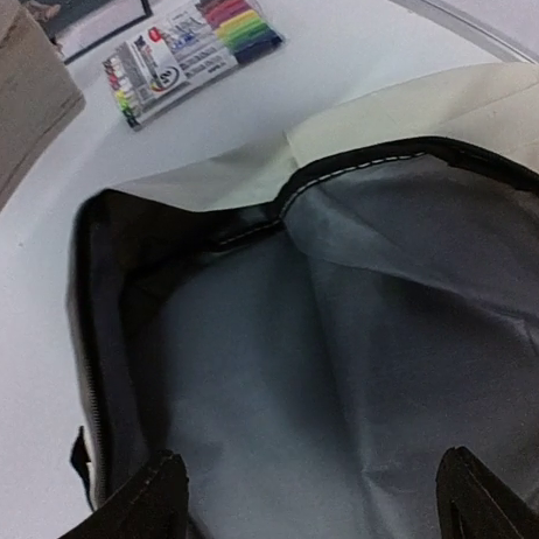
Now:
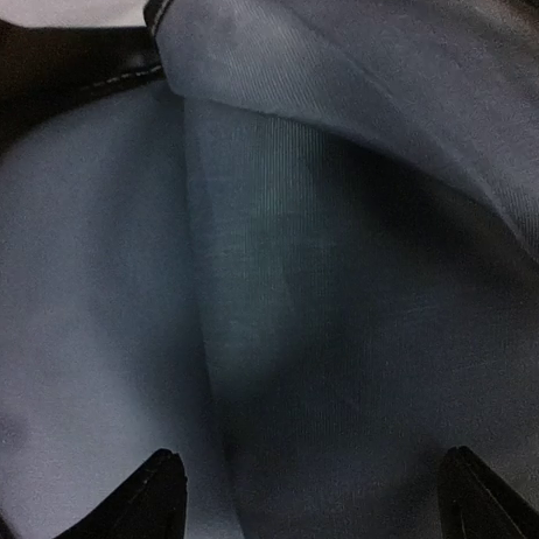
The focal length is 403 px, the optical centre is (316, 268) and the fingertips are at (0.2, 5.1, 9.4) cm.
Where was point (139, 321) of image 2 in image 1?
[298, 379]
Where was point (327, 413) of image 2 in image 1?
[408, 416]
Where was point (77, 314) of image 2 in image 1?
[253, 377]
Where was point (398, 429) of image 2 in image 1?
[450, 418]
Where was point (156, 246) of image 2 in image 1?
[300, 334]
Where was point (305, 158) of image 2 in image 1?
[374, 284]
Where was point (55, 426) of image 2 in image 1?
[246, 445]
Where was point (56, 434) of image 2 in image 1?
[247, 450]
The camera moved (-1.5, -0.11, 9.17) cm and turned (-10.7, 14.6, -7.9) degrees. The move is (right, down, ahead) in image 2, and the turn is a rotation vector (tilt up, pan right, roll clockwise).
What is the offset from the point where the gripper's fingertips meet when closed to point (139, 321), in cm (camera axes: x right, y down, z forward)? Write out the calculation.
Match in image 1: (298, 379)
Lens distortion: too large to triangulate
Depth ≈ 10.9 cm
Right of the camera ≈ -5.1 cm
Down from the camera ≈ 1.5 cm
Offset = (right, down, depth) − fingertips = (-5.1, 1.5, 10.9) − (0.2, 5.1, 9.4) = (-5.3, -3.6, 1.5) cm
Is that point where the fingertips would close? no
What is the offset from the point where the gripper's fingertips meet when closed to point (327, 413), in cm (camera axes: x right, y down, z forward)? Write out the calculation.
Match in image 1: (408, 416)
Lens distortion: too large to triangulate
Depth ≈ 10.2 cm
Right of the camera = (x − centre x) × depth ÷ focal length = (327 − 316) × 10.2 ÷ 403 = 0.3 cm
Down from the camera = (y − centre y) × depth ÷ focal length = (413 − 268) × 10.2 ÷ 403 = 3.7 cm
Offset = (right, down, depth) − fingertips = (0.3, 3.7, 10.2) − (0.2, 5.1, 9.4) = (0.1, -1.4, 0.8) cm
Is that point where the fingertips would close? maybe
